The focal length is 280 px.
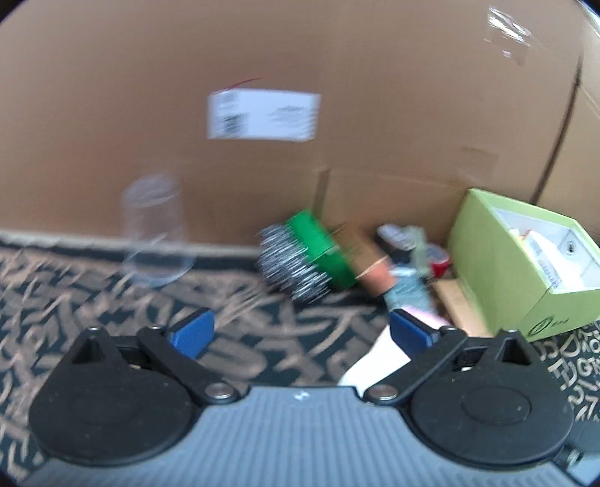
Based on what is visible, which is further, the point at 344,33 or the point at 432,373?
the point at 344,33

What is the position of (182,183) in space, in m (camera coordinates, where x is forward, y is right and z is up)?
(0.217, -0.103, 0.054)

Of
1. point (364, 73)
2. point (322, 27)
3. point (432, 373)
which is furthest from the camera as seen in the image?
point (364, 73)

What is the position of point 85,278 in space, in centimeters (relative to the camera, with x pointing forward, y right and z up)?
(19.4, -19.8, -2.8)

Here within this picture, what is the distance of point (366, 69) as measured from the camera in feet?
0.580

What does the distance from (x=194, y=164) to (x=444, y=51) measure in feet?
0.759

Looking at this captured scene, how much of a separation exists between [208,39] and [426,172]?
0.221 meters

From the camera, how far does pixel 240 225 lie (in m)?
0.252

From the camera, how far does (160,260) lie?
0.686ft

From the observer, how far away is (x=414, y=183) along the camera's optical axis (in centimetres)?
24.8

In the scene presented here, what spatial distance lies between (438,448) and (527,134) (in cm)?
33.1

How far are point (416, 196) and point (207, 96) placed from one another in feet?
0.686

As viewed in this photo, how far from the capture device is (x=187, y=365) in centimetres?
7.1

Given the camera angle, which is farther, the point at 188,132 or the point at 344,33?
the point at 188,132

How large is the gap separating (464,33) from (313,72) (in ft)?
0.466

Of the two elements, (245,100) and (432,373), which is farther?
(245,100)

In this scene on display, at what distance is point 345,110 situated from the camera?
198 millimetres

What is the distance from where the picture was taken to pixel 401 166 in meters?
0.235

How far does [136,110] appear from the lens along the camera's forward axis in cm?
17.1

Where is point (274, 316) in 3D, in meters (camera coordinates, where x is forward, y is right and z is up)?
(0.205, -0.022, -0.052)

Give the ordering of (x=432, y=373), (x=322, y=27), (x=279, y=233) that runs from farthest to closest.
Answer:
(x=279, y=233), (x=322, y=27), (x=432, y=373)

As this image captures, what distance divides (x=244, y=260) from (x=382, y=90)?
19.0 centimetres

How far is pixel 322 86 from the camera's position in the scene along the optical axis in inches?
7.20
